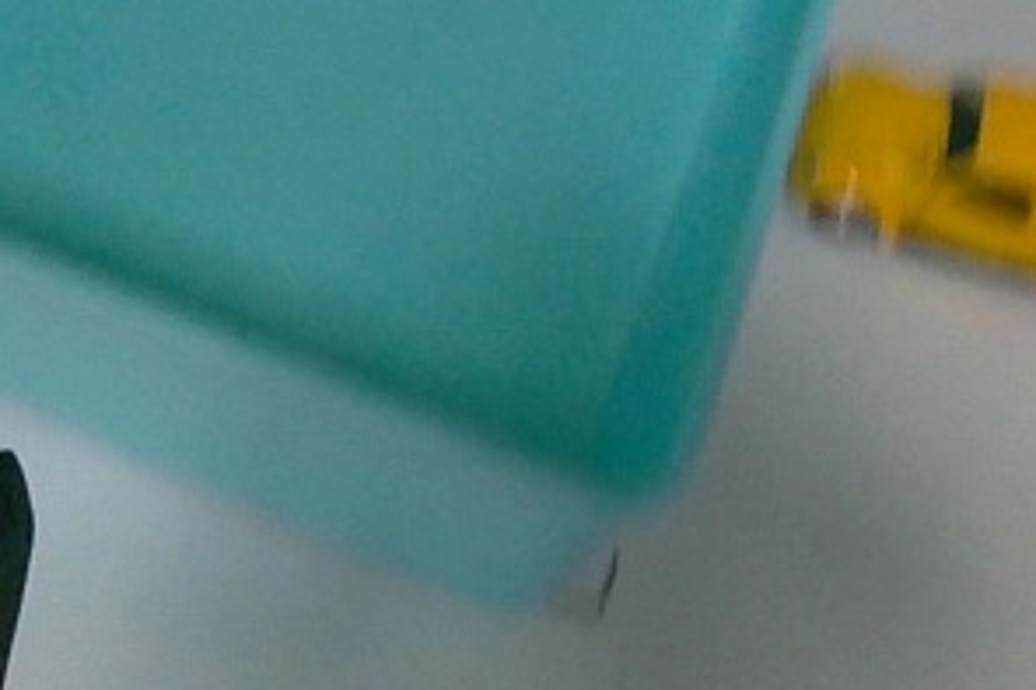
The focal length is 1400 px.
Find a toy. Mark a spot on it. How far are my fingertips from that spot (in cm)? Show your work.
Where the fingertips would meet: at (565, 458), depth ≈ 10.2 cm
Toy: at (988, 180), depth ≈ 35.4 cm
Forward = object depth - fingertip depth = 35.4 - 10.2 = 25.2 cm
Right of the fingertips ≈ 13.0 cm
Down from the fingertips ≈ -1.7 cm
Straight-line distance = √(forward² + right² + down²) = √(25.2² + 13.0² + (-1.7)²) = 28.4 cm
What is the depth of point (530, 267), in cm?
36.5
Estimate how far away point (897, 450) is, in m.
0.35
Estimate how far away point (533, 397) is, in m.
0.34
